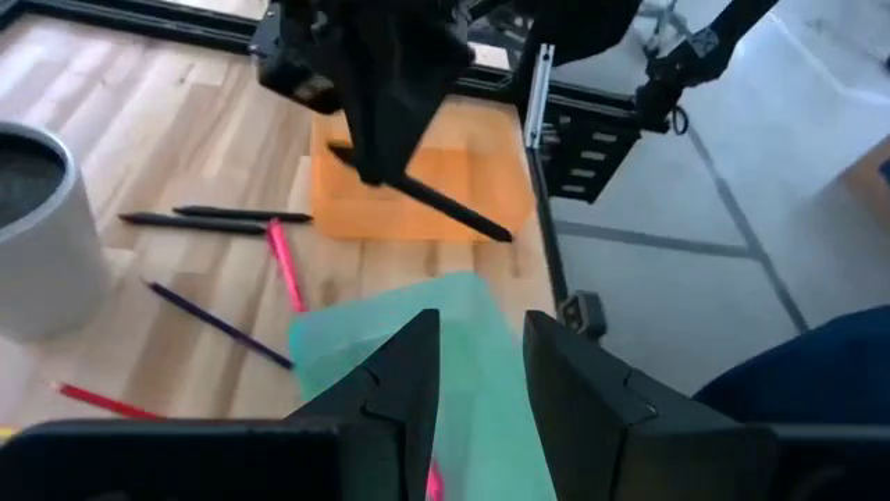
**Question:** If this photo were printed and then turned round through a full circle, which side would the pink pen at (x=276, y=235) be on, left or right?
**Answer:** Left.

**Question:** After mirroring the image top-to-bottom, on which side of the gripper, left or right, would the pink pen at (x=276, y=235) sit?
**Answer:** Left.

